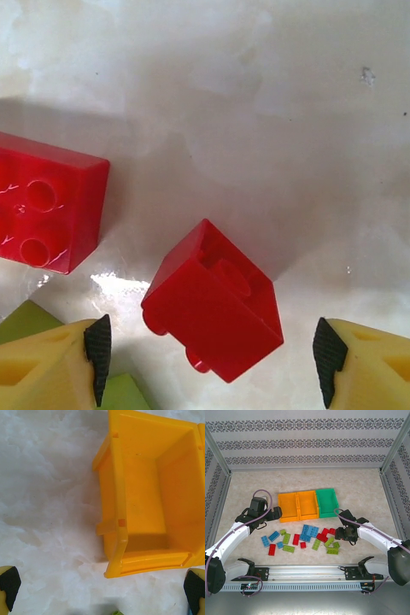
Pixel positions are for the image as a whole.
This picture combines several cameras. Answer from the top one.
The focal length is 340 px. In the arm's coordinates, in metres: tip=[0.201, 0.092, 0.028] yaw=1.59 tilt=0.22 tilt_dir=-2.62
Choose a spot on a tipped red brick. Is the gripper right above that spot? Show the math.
Tipped red brick: pixel (214, 312)
Spot straight below the gripper: (211, 335)
Offset right in the image ≈ 0.001 m
Offset up in the image ≈ 0.012 m
Image right, in the arm's axes = (cos(yaw), sin(yaw)) = (cos(1.59), sin(1.59)) = (-0.019, 1.000)
Image up, in the arm's axes = (-sin(yaw), cos(yaw)) = (-1.000, -0.019)
Move = offset right × image right + offset up × image up = 0.001 × (-0.019, 1.000) + 0.012 × (-1.000, -0.019) = (-0.012, 0.001) m
New position = tip + move = (0.201, 0.092) + (-0.012, 0.001) = (0.189, 0.093) m
Length of the move = √((-0.012)² + 0.001²) = 0.012 m
Lined up (within 0.02 m)? 0.012 < 0.02, so yes
